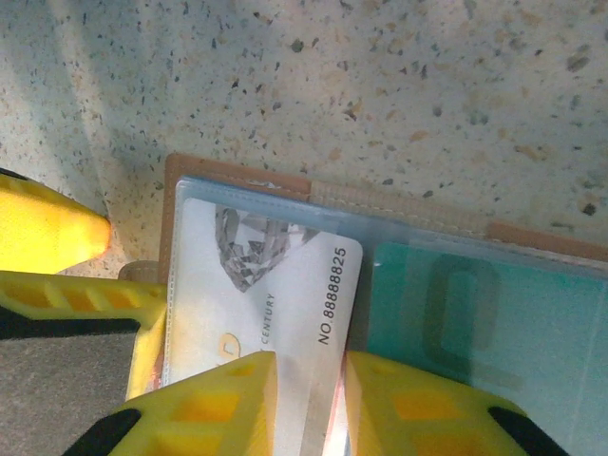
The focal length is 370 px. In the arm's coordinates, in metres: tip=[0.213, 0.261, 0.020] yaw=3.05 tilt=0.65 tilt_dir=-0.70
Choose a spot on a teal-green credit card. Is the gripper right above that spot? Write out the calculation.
Teal-green credit card: at (518, 332)
Where the gripper would land: (317, 364)
Offset right in the picture ≈ 0.044 m
Offset up in the picture ≈ 0.016 m
Picture right, in the arm's axes = (cos(yaw), sin(yaw)) = (cos(3.05), sin(3.05)) = (-0.996, 0.091)
Picture up, in the arm's axes = (-sin(yaw), cos(yaw)) = (-0.091, -0.996)
Move = offset right * picture right + offset up * picture up = 0.044 * (-0.996, 0.091) + 0.016 * (-0.091, -0.996) = (-0.045, -0.012) m
Goal = tip + move = (0.213, 0.261) + (-0.045, -0.012) = (0.168, 0.249) m
Distance to move = sqrt((-0.045)^2 + (-0.012)^2) = 0.047 m
Lined up (within 0.02 m)? 0.047 >= 0.02, so no
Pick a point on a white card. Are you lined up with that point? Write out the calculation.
White card: at (258, 282)
Where the gripper would land: (317, 364)
Offset right in the picture ≈ -0.017 m
Offset up in the picture ≈ 0.020 m
Picture right, in the arm's axes = (cos(yaw), sin(yaw)) = (cos(3.05), sin(3.05)) = (-0.996, 0.091)
Picture up, in the arm's axes = (-sin(yaw), cos(yaw)) = (-0.091, -0.996)
Move = offset right * picture right + offset up * picture up = -0.017 * (-0.996, 0.091) + 0.020 * (-0.091, -0.996) = (0.015, -0.021) m
Goal = tip + move = (0.213, 0.261) + (0.015, -0.021) = (0.228, 0.240) m
Distance to move = sqrt(0.015^2 + (-0.021)^2) = 0.026 m
Lined up (within 0.02 m)? 0.026 >= 0.02, so no
